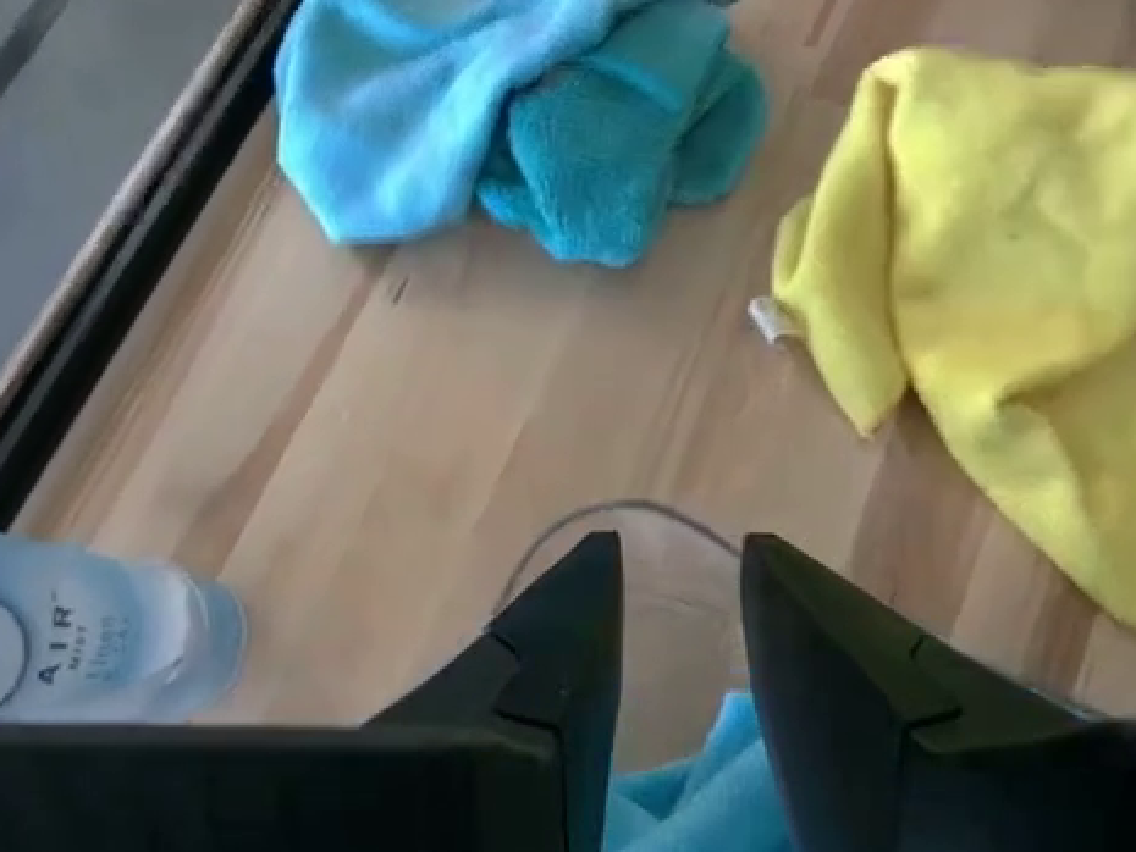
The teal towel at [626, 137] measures 6.6 centimetres across.
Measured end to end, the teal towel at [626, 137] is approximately 12.3 centimetres.
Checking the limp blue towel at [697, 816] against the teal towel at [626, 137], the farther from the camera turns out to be the teal towel.
